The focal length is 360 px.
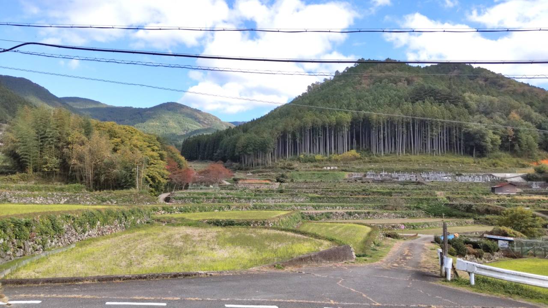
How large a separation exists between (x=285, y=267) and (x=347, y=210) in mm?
31742

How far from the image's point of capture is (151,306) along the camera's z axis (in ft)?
23.5

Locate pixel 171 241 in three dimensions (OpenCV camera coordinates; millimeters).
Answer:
(-4934, 4195, 17328)

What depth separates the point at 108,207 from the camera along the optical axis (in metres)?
23.1

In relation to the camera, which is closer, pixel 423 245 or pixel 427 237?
pixel 423 245

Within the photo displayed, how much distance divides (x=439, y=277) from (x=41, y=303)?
10.6 m

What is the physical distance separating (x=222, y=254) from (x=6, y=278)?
7.27m

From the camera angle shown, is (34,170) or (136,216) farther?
(34,170)

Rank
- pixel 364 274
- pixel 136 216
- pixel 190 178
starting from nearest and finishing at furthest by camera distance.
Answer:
pixel 364 274
pixel 136 216
pixel 190 178

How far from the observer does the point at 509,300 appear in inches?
325

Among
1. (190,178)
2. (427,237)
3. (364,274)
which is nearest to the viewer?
(364,274)

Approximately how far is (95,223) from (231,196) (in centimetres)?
2714

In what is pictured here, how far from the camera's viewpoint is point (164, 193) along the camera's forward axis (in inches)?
2039

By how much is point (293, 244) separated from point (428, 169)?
65.3 meters

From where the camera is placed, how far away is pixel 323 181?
65.8 metres

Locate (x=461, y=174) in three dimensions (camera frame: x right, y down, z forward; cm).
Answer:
(3626, 402, 7000)

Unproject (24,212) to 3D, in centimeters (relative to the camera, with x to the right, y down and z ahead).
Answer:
(-1238, 290, 1792)

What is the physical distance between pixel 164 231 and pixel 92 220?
381 cm

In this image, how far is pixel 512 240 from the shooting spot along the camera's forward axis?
74.7 feet

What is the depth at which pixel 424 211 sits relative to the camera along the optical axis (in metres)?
45.3

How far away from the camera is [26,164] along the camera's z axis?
38938mm

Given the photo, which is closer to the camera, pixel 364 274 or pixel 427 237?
pixel 364 274

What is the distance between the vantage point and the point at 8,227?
12266 mm
